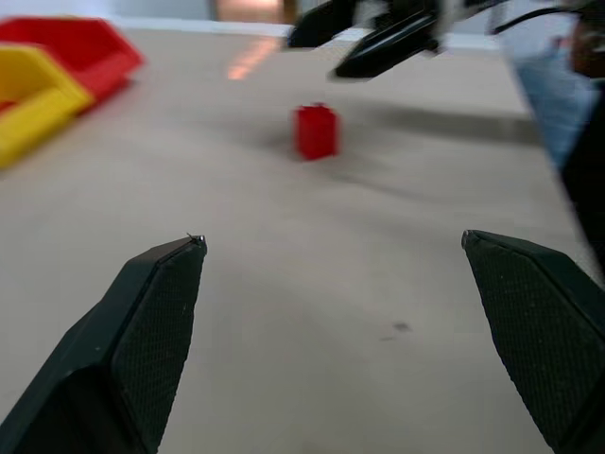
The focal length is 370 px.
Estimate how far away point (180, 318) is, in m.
0.081
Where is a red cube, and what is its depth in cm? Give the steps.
Position in the image: (316, 120)
Opposite edges: (316, 104), (316, 159)
Apparent span = 159 - 104 = 55 px
Physical span ~ 4.6 cm
Depth = focal length * physical span / apparent span = 370 * 4.6 / 55 = 30.9 cm
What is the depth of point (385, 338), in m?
0.173
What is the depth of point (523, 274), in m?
0.076
